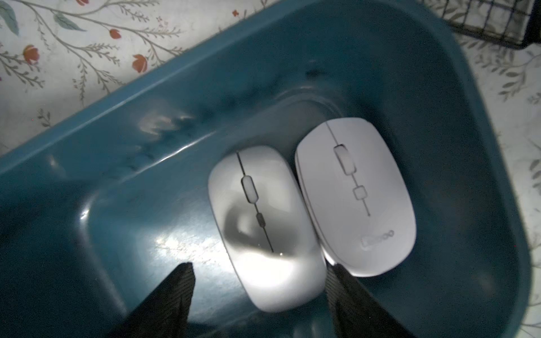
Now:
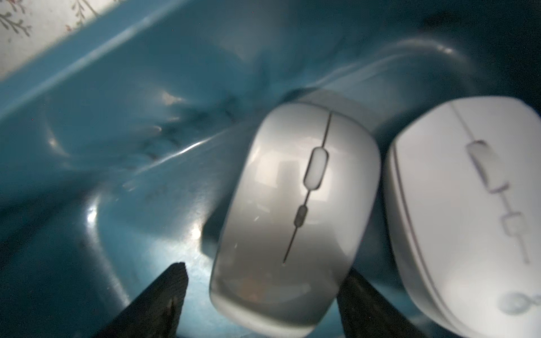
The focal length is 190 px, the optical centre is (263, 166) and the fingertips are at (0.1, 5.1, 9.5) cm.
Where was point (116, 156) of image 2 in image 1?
[106, 169]
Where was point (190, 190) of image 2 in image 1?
[163, 192]
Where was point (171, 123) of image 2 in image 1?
[148, 143]
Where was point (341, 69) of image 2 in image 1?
[258, 106]
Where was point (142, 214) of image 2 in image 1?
[125, 214]
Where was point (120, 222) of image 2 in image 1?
[107, 222]
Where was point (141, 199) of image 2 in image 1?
[124, 202]
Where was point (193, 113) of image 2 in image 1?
[163, 135]
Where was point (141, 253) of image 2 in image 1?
[124, 247]
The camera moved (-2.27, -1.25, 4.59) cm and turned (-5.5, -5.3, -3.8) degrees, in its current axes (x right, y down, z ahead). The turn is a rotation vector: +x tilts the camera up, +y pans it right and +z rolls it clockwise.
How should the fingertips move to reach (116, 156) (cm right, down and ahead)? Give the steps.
In image 1: (106, 169)
Lens distortion: small
Corrected for the turn = (106, 169) rotated by (5.5, 5.3, 3.8) degrees = (134, 142)
Shift in x = 134 - 116 = 18 px
Pixels from centre = 134 - 263 = -129 px
Depth = (focal length * move right - pixels from centre * move ahead) / shift = (190 * (-2.27) - (-129) * 4.59) / 18 = (-431.3 - (-592.11)) / 18 = 160.81 / 18 = 8.9 cm
Right of the camera = (x - centre x) * depth / focal length = (116 - 263) * 8.9 / 190 = -6.9 cm
Down from the camera = (y - centre y) * depth / focal length = (156 - 166) * 8.9 / 190 = -0.5 cm
Offset = (right, down, depth) - fingertips = (-6.9, -0.5, 8.9) - (0.1, 5.1, 9.5) = (-7.0, -5.6, -0.6) cm
Between the fingers? no
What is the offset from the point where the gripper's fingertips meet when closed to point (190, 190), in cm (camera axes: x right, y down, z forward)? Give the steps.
In image 1: (163, 192)
Lens distortion: small
Corrected for the turn = (163, 192) rotated by (5.5, 5.3, 3.8) degrees = (184, 167)
Shift in y = 167 - 190 = -23 px
Pixels from centre = 167 - 166 = 1 px
Depth = (focal length * move down - pixels from centre * move ahead) / shift = (190 * (-1.25) - 1 * 4.59) / (-23) = (-237.5 - 4.59) / (-23) = -242.09 / (-23) = 10.5 cm
Right of the camera = (x - centre x) * depth / focal length = (190 - 263) * 10.5 / 190 = -4.0 cm
Down from the camera = (y - centre y) * depth / focal length = (190 - 166) * 10.5 / 190 = 1.3 cm
Offset = (right, down, depth) - fingertips = (-4.0, 1.3, 10.5) - (0.1, 5.1, 9.5) = (-4.1, -3.8, 1.0) cm
Between the fingers? no
